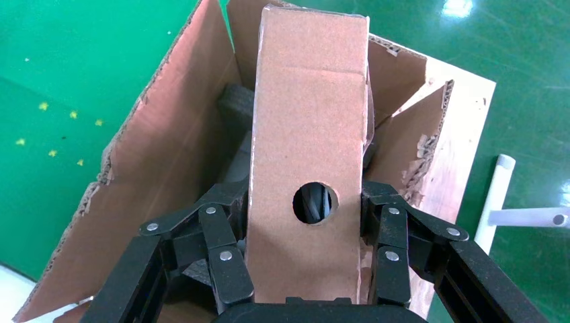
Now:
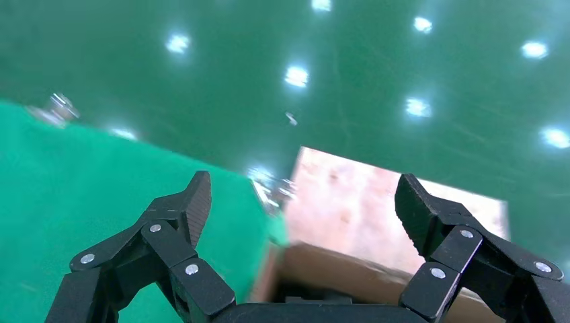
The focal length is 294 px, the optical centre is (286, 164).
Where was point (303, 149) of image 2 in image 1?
out of view
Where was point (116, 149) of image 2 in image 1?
out of view
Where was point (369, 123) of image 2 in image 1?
out of view
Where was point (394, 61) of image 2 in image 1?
out of view
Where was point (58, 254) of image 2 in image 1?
[45, 37]
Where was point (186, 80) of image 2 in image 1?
out of view
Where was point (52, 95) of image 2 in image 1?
out of view
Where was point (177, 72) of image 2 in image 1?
out of view
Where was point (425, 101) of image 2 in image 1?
out of view
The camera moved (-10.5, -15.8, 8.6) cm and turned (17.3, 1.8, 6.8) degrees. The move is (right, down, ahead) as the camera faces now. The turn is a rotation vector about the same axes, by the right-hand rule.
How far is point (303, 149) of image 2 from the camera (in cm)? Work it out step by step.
Match in image 1: out of view, so can't triangulate
Estimated depth ≈ 56.3 cm
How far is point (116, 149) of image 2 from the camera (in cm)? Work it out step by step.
Match in image 1: out of view, so can't triangulate
Estimated depth ≈ 55.6 cm
